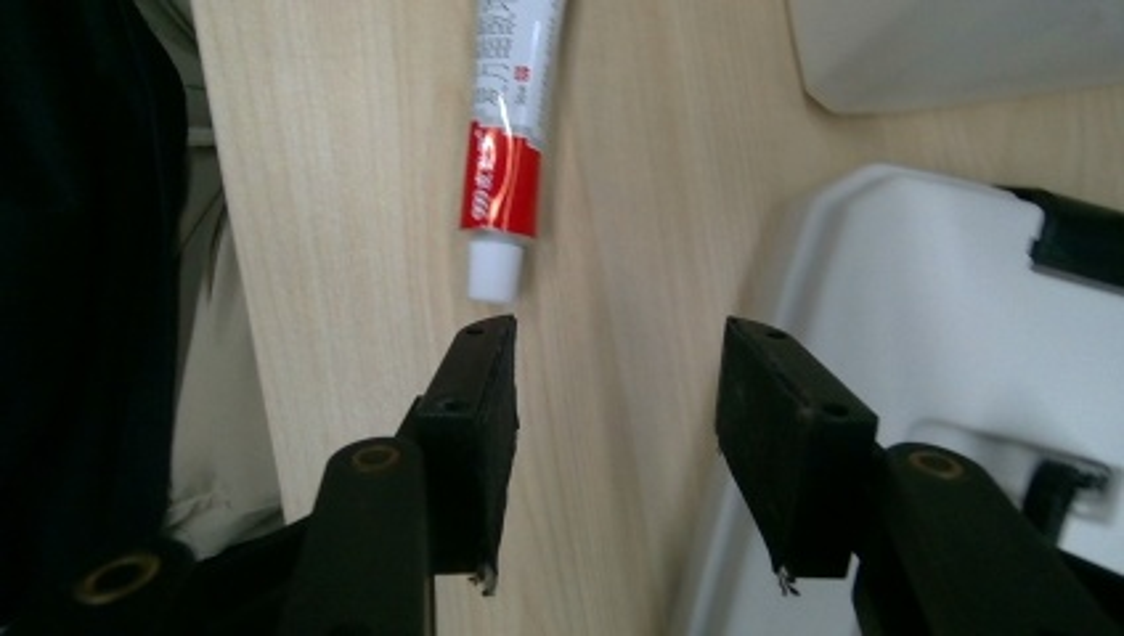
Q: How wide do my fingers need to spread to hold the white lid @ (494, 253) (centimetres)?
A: 1.3 cm
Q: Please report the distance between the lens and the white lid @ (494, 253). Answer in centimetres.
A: 15.2 cm
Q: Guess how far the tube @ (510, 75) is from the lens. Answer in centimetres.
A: 15.2 cm
